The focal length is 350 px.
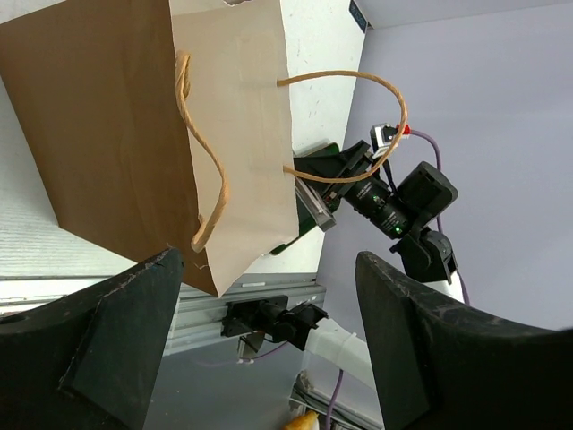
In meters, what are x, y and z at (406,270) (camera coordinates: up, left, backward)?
(-0.075, -0.183, -0.503)

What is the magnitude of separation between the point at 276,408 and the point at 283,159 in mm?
800

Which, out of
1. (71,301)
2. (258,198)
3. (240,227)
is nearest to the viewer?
(71,301)

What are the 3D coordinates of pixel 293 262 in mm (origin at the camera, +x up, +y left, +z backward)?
(-107, -33, -853)

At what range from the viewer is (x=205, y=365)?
0.665m

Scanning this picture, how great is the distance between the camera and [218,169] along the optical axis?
24.3 centimetres

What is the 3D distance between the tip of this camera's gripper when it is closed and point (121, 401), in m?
0.074

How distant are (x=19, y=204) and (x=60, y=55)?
0.648ft

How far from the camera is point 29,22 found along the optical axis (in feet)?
0.902

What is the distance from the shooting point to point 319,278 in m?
1.003

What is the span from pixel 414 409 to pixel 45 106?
14.46 inches

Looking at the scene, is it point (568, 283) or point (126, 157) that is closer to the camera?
point (126, 157)

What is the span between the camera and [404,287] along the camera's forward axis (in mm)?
100

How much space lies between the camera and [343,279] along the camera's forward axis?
0.970 meters

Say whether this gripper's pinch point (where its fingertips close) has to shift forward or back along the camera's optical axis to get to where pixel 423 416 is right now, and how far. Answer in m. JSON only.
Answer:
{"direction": "back", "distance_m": 0.069}

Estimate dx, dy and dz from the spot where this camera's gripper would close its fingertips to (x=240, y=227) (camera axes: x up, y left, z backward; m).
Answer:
(0.009, 0.027, -0.142)

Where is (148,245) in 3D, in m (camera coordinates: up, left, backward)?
(-0.023, 0.112, -0.300)

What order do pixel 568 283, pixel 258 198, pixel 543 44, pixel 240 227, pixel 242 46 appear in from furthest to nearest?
1. pixel 543 44
2. pixel 568 283
3. pixel 258 198
4. pixel 240 227
5. pixel 242 46

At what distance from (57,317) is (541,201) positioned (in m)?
0.895

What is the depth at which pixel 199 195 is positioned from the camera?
0.754ft

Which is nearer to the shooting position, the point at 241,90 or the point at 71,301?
the point at 71,301

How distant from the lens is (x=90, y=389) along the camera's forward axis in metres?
0.081

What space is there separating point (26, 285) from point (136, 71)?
322 millimetres

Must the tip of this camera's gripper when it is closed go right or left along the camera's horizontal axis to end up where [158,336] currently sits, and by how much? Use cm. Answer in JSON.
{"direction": "left", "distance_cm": 3.8}

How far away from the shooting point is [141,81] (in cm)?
21.9

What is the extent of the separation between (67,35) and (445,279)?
497 mm

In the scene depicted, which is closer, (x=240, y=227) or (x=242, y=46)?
(x=242, y=46)
